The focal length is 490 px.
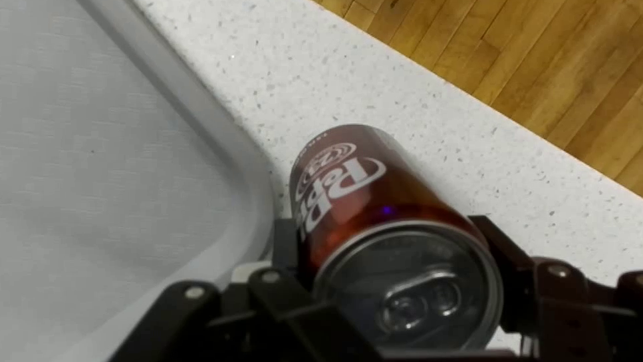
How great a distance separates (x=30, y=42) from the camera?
22.2 centimetres

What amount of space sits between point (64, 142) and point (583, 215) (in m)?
0.285

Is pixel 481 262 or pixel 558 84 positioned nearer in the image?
pixel 481 262

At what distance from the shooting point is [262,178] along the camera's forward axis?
242mm

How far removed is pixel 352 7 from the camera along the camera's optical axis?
1041 mm

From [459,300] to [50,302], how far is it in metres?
0.241

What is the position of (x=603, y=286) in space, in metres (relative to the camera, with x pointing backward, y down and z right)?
(-0.131, 0.028, 0.073)

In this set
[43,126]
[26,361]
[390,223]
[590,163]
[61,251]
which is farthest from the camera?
[590,163]

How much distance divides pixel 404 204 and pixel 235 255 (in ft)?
0.489

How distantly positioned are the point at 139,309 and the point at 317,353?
22.4 centimetres

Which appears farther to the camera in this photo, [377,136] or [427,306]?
[377,136]

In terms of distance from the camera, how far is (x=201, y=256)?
10.68 inches

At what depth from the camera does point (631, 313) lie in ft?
0.383

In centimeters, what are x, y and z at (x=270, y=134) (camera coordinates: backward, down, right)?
(-25.0, -2.4, -2.6)

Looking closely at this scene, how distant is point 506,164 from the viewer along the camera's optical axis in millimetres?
270

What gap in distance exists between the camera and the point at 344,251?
12.9 centimetres

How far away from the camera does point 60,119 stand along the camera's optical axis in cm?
23.5

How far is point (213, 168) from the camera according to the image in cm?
25.2

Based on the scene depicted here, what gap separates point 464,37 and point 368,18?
201 mm

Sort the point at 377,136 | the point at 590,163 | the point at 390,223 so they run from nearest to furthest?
1. the point at 390,223
2. the point at 377,136
3. the point at 590,163

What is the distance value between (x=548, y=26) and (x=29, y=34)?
3.417 ft

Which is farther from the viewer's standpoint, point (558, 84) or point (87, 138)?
point (558, 84)

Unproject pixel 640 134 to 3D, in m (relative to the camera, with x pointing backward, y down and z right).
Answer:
(-1.144, -0.104, 0.713)
